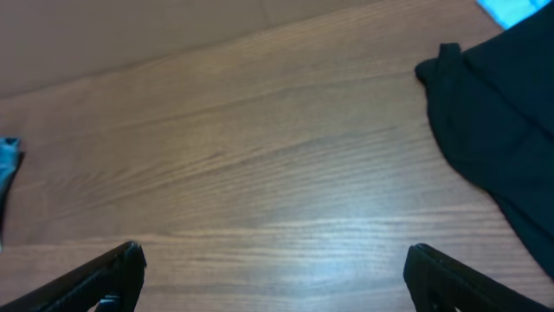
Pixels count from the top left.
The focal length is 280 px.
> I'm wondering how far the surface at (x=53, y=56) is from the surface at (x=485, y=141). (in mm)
790
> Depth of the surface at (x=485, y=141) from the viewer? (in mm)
339
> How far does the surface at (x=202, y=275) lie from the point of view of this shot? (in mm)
378
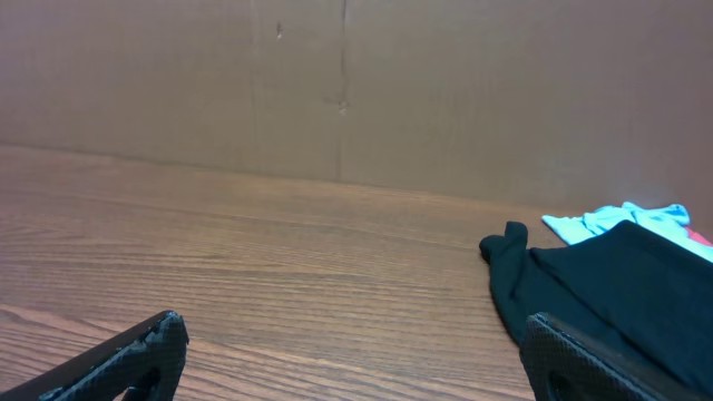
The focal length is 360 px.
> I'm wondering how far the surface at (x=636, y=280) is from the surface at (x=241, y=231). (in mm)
478
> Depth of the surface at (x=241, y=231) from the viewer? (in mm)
481
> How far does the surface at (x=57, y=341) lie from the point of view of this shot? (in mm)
304
